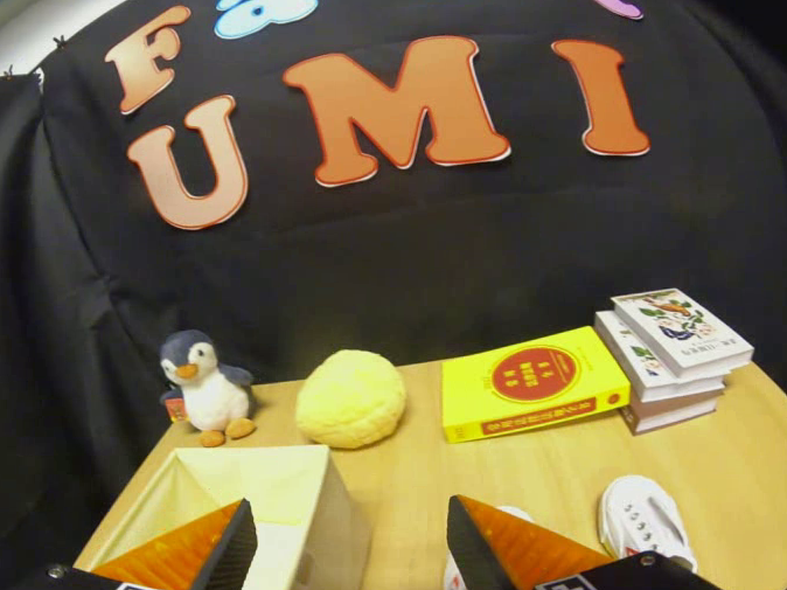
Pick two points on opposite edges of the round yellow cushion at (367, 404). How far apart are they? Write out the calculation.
Physical size: about 15.0 cm
Endpoints: (302, 385), (403, 416)
Size in pixels = sqrt((403 - 302)^2 + (416 - 385)^2) = 106 px
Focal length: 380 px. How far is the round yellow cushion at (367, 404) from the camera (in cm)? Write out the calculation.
Distance = focal length * physical size / size in pixels = 380 * 15.0 / 106 = 53.8 cm
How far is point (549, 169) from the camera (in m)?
0.540
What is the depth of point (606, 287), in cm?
62.2
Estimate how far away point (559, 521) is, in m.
0.328
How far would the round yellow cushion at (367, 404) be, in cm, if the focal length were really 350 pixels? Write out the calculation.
Distance = focal length * physical size / size in pixels = 350 * 15.0 / 106 = 49.5 cm
